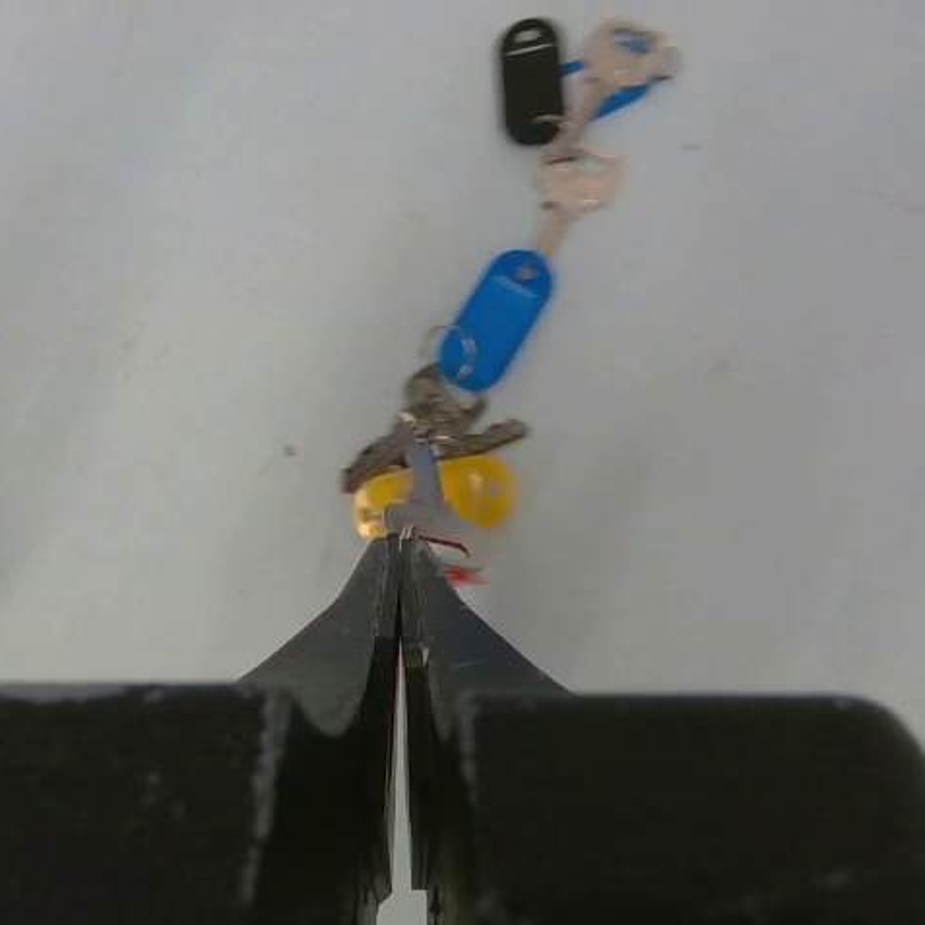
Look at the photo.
the blue key seen at [507, 301] camera distance	23 cm
the blue key seen at [507, 301] span	5 cm
the blue key seen at [507, 301] width (real)	2 cm
range to the yellow key seen at [481, 489]	22 cm
